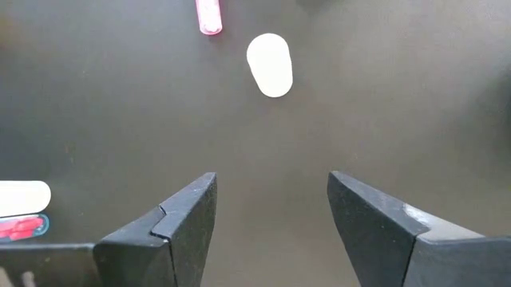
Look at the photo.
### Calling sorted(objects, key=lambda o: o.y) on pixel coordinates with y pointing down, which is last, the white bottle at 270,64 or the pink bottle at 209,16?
The white bottle.

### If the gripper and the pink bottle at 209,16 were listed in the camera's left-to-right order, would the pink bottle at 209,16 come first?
Yes.

